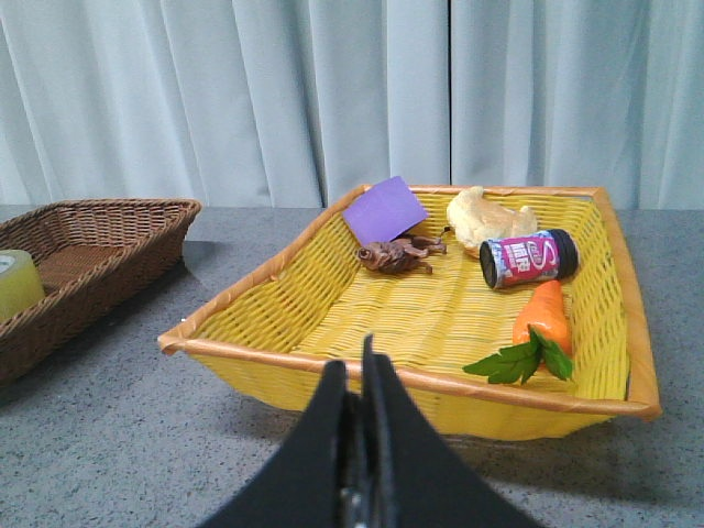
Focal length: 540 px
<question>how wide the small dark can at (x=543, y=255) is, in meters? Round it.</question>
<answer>about 0.04 meters</answer>
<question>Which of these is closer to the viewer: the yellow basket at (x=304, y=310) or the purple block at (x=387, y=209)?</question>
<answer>the yellow basket</answer>
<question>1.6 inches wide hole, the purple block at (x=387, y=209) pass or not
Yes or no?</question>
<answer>no</answer>
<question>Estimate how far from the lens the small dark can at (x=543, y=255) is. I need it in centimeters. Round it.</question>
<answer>about 51 centimeters</answer>
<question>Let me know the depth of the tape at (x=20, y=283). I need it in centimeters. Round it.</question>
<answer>about 54 centimeters</answer>
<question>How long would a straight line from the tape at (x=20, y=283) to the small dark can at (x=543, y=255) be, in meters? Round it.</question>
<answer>about 0.51 meters</answer>
